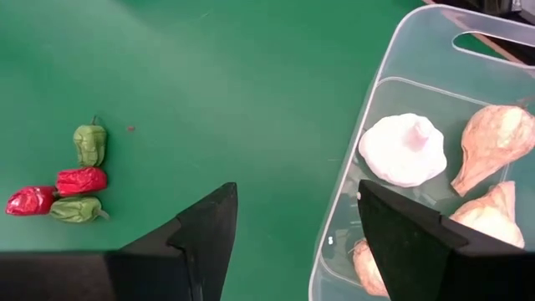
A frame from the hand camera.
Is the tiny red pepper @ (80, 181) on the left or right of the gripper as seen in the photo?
Left
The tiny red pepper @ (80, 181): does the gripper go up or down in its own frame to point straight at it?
Down
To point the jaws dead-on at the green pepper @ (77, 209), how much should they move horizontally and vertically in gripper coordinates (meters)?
0.167 m left, then 0.069 m down
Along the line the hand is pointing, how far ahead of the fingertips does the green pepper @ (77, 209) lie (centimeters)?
9.4 cm
